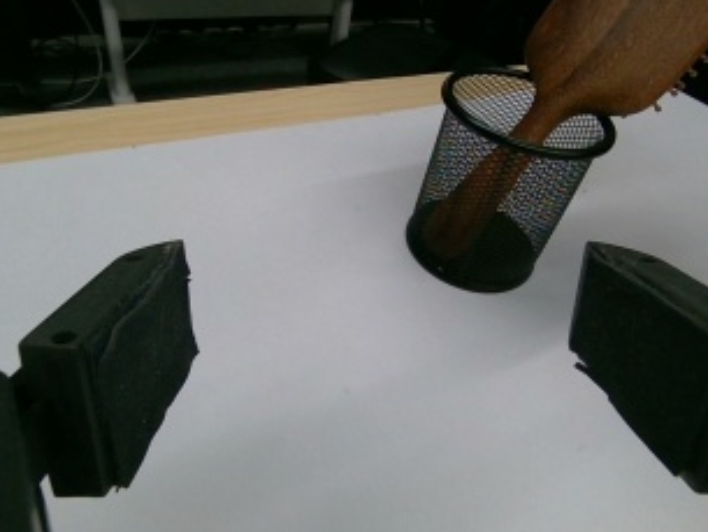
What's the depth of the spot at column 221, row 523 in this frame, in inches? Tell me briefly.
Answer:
7.4 in.
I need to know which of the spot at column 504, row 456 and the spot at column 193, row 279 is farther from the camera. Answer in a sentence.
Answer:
The spot at column 193, row 279 is the farther one.
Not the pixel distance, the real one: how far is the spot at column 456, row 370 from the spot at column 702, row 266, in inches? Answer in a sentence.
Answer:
That's roughly 8.7 in.
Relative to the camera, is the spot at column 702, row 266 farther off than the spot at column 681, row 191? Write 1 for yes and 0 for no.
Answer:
0
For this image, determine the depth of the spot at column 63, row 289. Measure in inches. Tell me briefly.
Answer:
Roughly 9.9 in.
